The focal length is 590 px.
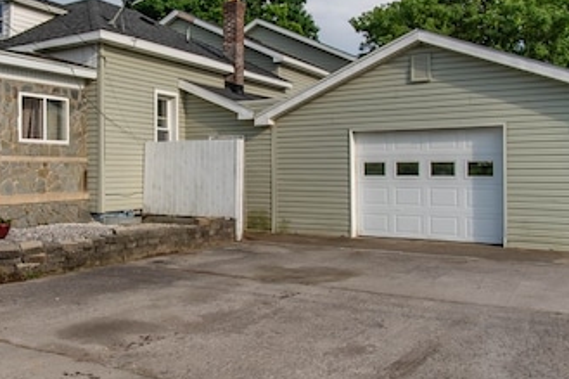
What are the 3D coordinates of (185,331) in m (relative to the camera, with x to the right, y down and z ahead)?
(-0.99, 1.40, 5.90)

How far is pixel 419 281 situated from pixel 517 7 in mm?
21654

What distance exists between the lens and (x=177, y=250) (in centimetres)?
1147

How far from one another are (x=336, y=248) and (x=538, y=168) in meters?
4.11

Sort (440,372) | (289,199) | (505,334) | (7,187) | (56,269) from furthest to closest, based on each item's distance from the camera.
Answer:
1. (289,199)
2. (7,187)
3. (56,269)
4. (505,334)
5. (440,372)

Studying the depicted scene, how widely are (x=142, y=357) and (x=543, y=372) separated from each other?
10.6ft

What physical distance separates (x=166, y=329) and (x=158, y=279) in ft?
8.98

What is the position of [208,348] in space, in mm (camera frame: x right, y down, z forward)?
(-698, 1421, 5378)

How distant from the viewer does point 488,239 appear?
12.9m

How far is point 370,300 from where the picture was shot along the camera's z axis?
7598mm

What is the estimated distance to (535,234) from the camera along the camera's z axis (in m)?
12.4

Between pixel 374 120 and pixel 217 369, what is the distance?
950 cm

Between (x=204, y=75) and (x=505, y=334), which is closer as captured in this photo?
(x=505, y=334)

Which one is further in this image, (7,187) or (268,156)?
(268,156)

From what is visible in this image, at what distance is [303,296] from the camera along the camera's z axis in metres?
7.69

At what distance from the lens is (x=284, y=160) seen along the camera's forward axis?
14.5 metres

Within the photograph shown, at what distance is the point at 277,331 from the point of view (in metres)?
6.04

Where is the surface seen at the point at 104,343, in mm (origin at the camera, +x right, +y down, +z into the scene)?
(-1663, 1421, 5381)

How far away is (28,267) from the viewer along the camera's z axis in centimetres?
834

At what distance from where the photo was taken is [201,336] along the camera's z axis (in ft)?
18.9

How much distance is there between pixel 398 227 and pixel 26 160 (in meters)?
8.14

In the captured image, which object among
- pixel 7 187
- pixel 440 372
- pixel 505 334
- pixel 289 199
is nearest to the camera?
pixel 440 372

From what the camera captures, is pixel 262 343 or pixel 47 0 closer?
pixel 262 343
